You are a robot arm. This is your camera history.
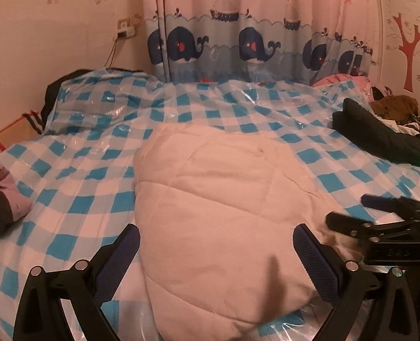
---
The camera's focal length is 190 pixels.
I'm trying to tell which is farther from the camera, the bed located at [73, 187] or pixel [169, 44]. Pixel [169, 44].
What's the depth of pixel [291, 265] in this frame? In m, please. 0.131 meters.
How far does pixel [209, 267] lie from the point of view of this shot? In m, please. 0.132 meters.
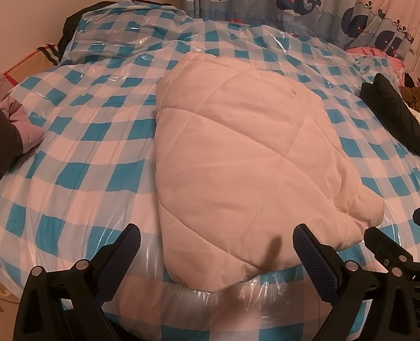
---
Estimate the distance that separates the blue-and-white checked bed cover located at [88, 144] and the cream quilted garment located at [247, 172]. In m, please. 0.322 meters.
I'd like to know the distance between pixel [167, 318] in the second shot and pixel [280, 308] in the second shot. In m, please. 0.130 meters.
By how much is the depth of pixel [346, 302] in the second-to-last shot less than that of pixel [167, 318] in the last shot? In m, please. 0.117 meters.
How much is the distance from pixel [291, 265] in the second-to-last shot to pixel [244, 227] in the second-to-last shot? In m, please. 0.054 meters.
